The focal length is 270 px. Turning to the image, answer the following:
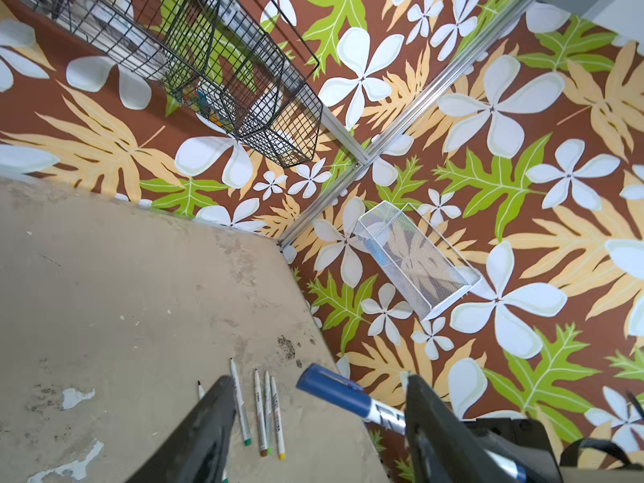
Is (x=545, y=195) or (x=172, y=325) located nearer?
(x=172, y=325)

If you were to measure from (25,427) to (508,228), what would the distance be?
2.714 ft

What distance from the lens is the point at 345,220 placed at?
0.866 metres

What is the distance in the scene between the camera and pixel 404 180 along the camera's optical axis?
0.776 m

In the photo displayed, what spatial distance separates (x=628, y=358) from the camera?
0.491m

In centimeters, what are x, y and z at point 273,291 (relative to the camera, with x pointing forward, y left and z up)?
(72.6, 12.9, -12.5)

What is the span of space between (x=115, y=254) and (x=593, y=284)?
0.880 meters

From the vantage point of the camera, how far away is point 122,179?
1.748 feet

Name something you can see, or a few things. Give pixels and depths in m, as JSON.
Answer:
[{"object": "table", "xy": [60, 293], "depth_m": 0.362}, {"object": "blue cap", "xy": [333, 393], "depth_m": 0.147}]

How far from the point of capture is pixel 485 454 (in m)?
0.063

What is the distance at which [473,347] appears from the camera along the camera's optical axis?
2.051ft

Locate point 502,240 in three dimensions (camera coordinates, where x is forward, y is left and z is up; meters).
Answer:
(0.621, -0.412, 0.003)

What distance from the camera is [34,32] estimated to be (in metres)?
0.336

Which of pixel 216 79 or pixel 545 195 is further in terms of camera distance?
pixel 545 195

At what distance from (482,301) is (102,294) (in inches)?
28.84

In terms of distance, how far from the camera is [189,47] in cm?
41.3

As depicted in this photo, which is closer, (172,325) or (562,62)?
(172,325)

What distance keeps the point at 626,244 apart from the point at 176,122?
87.0cm
